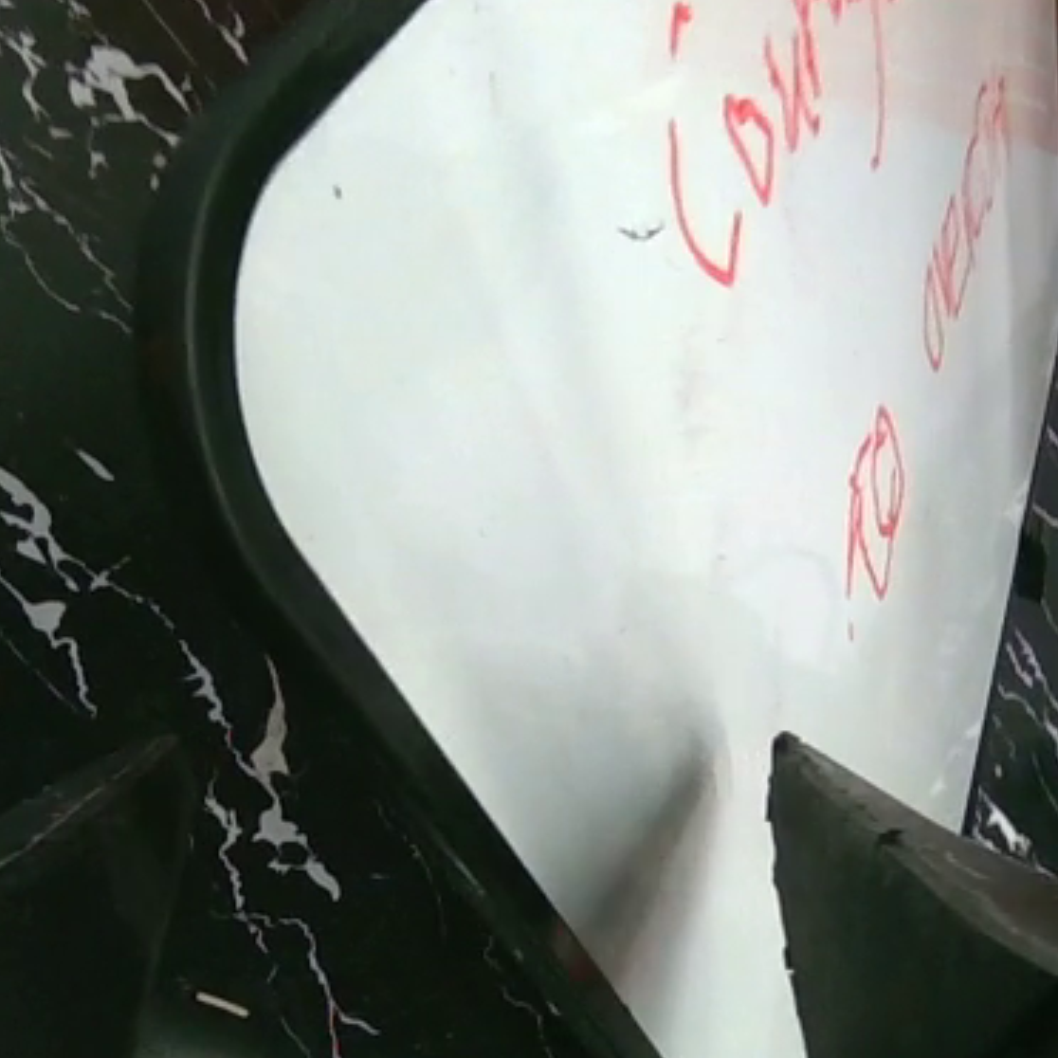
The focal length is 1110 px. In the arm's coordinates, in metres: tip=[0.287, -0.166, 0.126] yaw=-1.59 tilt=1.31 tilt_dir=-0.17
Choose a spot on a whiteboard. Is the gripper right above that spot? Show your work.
Whiteboard: pixel (652, 288)
Going straight down, the gripper lands at: (467, 771)
Offset right in the image ≈ 0.003 m
Offset up in the image ≈ 0.053 m
Image right, in the arm's axes = (cos(yaw), sin(yaw)) = (cos(-1.59), sin(-1.59)) = (-0.019, -1.000)
Image up, in the arm's axes = (-sin(yaw), cos(yaw)) = (1.000, -0.019)
Move = offset right × image right + offset up × image up = 0.003 × (-0.019, -1.000) + 0.053 × (1.000, -0.019) = (0.053, -0.004) m
Goal = tip + move = (0.287, -0.166) + (0.053, -0.004) = (0.340, -0.170) m
Distance to move = √(0.053² + (-0.004)²) = 0.053 m
Lined up (within 0.02 m)? 0.053 ≥ 0.02, so no
